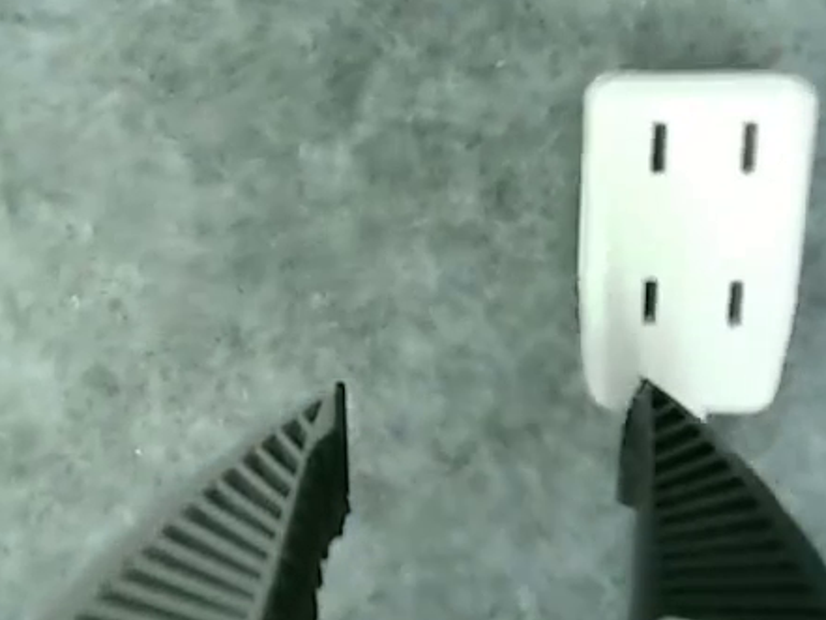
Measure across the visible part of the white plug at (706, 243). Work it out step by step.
Real span ~ 3.0 cm
Endpoints: (579, 238), (800, 247)
Apparent span = sqrt((800 - 579)**2 + (247 - 238)**2) = 221 px
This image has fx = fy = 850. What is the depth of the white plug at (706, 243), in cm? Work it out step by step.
Depth = focal length * real span / apparent span = 850 * 3.0 / 221 = 11.5 cm
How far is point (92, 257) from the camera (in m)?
0.136
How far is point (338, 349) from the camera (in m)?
0.134
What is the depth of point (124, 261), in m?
0.136
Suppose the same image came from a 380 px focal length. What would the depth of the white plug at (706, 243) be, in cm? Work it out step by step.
Depth = focal length * real span / apparent span = 380 * 3.0 / 221 = 5.2 cm
